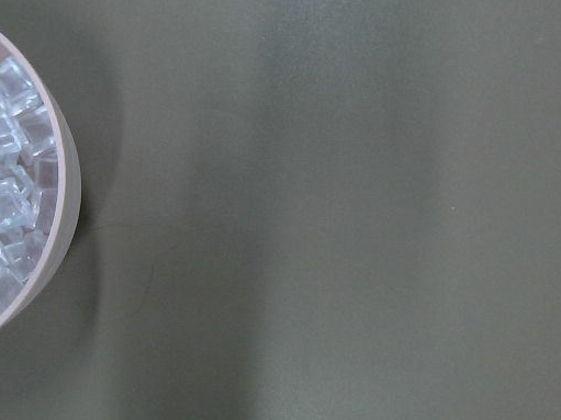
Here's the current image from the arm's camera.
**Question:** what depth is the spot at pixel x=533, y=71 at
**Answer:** 14.0 in

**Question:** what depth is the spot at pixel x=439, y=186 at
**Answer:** 13.8 in

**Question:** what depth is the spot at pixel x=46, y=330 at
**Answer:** 13.6 in

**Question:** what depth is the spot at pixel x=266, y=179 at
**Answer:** 13.8 in

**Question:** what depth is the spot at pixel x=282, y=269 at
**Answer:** 13.7 in

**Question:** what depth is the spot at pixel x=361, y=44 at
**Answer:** 14.0 in

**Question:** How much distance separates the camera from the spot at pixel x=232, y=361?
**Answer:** 13.5 in

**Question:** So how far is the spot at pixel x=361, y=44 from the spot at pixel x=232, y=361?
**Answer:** 9.3 in

